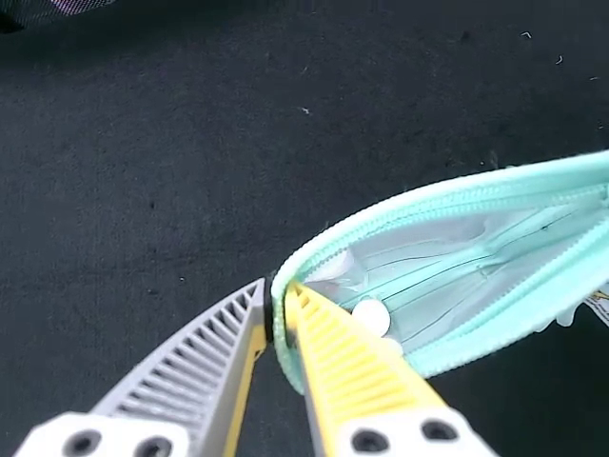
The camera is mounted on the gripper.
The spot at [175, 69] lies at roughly 343 mm from the camera.
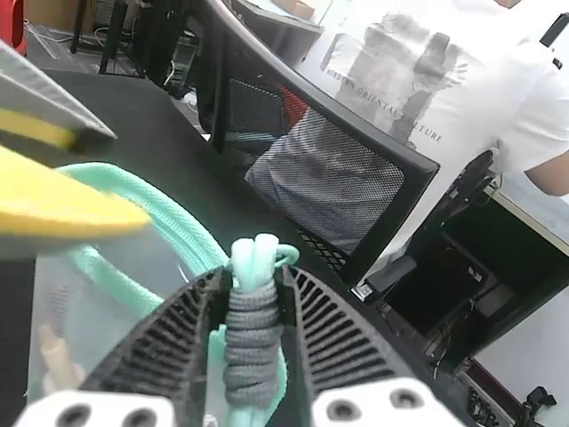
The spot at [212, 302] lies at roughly 105 mm from the camera.
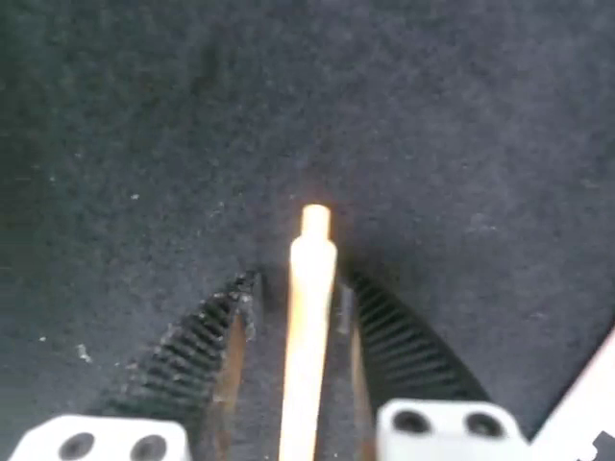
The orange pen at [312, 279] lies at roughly 114 mm from the camera.
